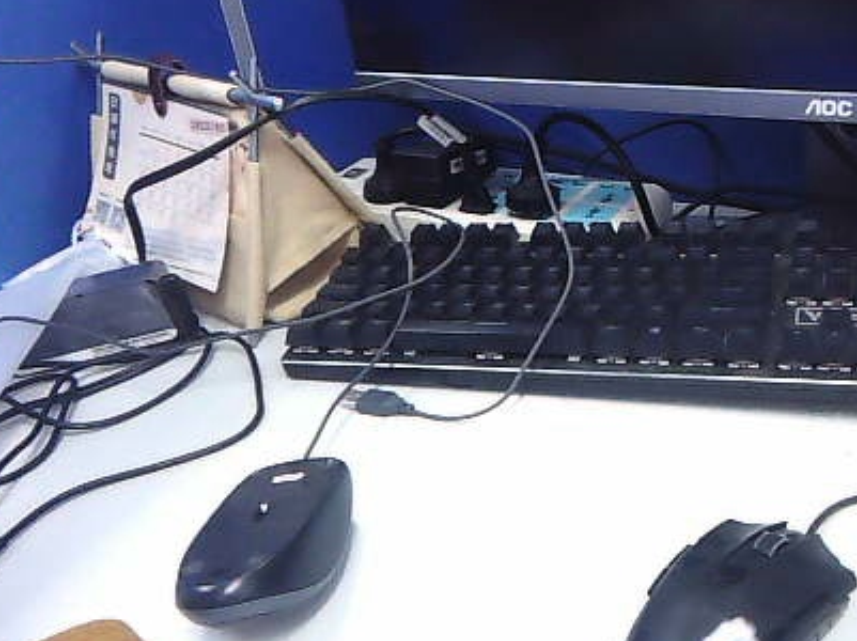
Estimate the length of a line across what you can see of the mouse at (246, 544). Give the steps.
Real span ≈ 7.2 cm
Opposite edges: (183, 555), (352, 527)
Span in the image = sqrt((352 - 183)^2 + (555 - 527)^2) = 171 px
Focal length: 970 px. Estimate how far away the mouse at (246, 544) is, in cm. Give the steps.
Depth = focal length * real span / span in the image = 970 * 7.2 / 171 = 40.8 cm
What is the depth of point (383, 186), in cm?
72.4
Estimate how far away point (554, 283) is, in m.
0.57
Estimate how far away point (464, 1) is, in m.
0.57
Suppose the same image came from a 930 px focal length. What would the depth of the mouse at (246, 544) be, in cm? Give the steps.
Depth = focal length * real span / span in the image = 930 * 7.2 / 171 = 39.2 cm
